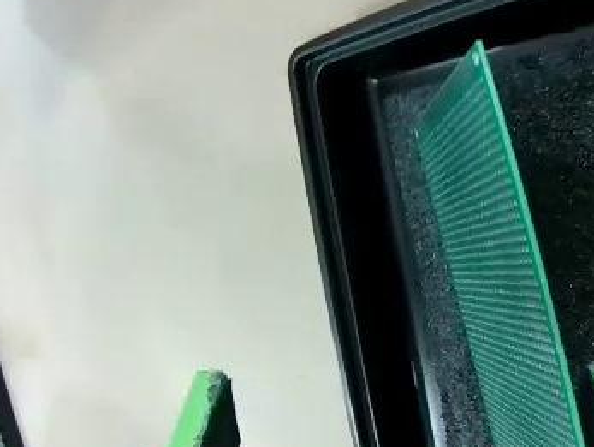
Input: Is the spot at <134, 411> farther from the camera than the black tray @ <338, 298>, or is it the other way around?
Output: The spot at <134, 411>.
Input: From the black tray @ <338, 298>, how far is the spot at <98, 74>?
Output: 25.1 centimetres.
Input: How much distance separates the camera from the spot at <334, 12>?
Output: 23.5 centimetres.
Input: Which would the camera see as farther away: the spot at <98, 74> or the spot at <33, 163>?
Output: The spot at <33, 163>.
